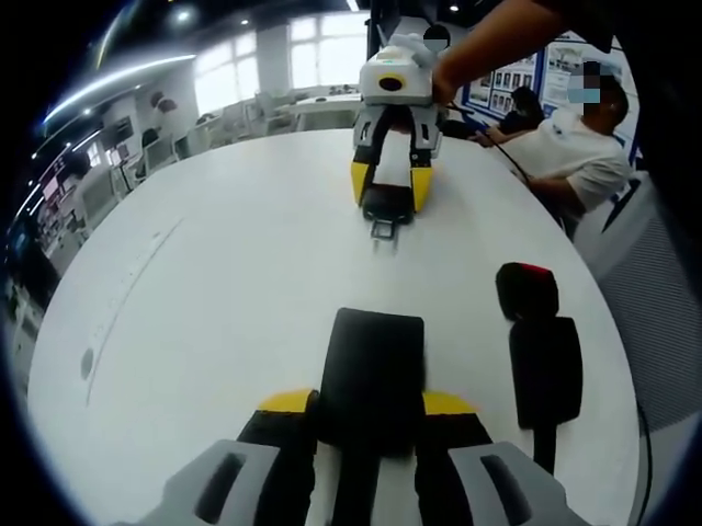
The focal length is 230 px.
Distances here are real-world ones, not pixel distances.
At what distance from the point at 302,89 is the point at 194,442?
3930 mm

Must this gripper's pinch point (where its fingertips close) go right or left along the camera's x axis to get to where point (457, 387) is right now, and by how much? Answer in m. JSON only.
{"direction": "right", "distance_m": 0.054}

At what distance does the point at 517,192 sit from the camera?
0.29 metres

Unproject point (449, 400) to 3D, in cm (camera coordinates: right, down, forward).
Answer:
(3.9, 5.4, 8.9)

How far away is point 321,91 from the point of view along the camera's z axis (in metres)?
2.57

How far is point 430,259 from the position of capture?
190 millimetres

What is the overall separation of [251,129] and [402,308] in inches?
140.31

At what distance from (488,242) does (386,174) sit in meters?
0.17

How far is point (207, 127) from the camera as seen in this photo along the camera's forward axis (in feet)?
7.25

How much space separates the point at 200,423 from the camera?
9.9 cm

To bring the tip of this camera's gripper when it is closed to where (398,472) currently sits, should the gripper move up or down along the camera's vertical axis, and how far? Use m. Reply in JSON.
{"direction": "down", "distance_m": 0.043}

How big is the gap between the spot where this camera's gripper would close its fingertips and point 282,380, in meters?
0.05

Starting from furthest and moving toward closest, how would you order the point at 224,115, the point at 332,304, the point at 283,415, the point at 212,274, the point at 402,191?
the point at 224,115 > the point at 402,191 > the point at 212,274 > the point at 332,304 > the point at 283,415

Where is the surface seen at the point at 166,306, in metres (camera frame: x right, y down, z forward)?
(-0.182, 0.025, 0.158)

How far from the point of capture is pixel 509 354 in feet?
0.43

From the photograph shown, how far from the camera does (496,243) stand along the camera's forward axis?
20.6 cm

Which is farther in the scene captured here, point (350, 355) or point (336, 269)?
point (336, 269)

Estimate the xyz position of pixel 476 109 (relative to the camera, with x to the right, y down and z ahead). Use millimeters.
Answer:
(1507, -2247, 2155)

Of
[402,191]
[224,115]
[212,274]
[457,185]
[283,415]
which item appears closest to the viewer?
[283,415]

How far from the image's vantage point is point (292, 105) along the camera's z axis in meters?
1.34

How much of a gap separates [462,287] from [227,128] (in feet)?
12.12

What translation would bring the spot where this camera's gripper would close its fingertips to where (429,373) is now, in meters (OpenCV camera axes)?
(0.037, -0.002, 0.012)

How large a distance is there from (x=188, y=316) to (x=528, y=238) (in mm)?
352

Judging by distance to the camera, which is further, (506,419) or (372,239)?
(372,239)

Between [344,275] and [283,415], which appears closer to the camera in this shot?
[283,415]

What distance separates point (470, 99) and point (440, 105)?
11.071ft

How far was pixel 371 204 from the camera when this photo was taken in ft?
0.70
